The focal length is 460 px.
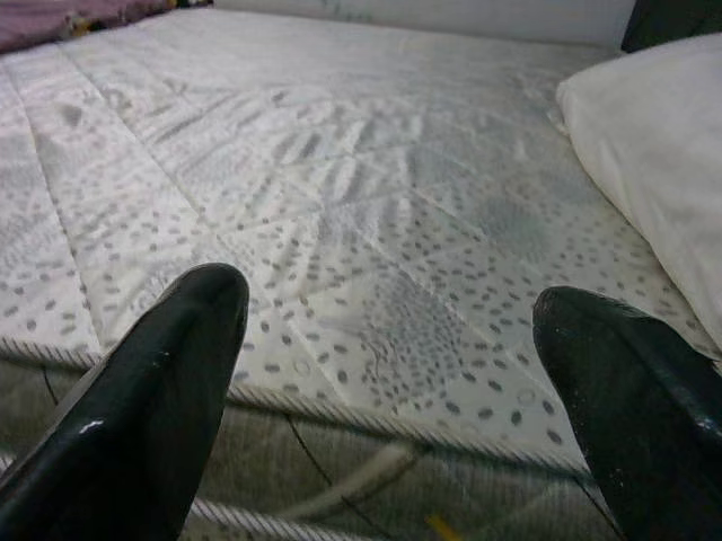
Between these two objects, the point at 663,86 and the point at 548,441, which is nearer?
the point at 548,441

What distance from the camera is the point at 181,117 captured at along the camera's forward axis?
1.895 ft

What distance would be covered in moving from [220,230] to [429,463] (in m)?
0.241

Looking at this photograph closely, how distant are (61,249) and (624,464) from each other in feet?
1.234

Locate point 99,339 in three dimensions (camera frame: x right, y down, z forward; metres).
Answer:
(-0.154, 0.041, 0.266)

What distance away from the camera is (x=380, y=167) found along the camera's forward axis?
1.623ft

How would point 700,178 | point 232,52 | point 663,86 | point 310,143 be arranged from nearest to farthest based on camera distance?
point 700,178, point 663,86, point 310,143, point 232,52

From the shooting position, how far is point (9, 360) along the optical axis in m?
0.255

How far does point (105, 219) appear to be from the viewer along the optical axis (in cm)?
37.2

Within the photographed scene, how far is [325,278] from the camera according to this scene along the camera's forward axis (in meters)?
0.325

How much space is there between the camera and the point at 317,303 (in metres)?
0.303

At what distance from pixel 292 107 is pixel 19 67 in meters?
0.464

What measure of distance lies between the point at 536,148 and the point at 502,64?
0.509m

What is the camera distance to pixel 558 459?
0.738 ft

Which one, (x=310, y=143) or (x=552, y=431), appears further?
(x=310, y=143)

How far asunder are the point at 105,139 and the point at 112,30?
68.0cm

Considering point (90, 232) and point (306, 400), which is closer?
point (306, 400)

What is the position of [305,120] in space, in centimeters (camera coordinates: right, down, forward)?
(-7.8, -19.6, 60.2)

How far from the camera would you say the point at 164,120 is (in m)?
0.570

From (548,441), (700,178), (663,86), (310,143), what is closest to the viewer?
(548,441)

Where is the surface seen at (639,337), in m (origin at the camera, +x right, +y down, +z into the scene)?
(0.043, 0.011, 0.071)

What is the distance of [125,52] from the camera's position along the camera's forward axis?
85.2cm

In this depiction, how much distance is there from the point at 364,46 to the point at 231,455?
3.341ft
